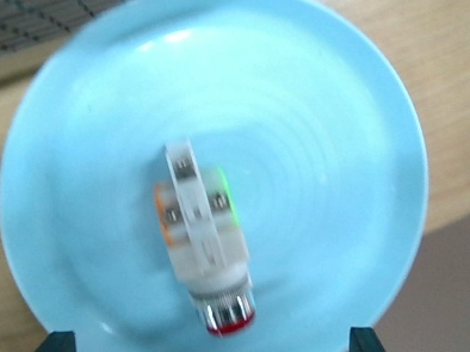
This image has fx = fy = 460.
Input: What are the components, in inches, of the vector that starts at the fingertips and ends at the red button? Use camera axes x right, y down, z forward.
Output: (-0.2, -1.1, 1.2)
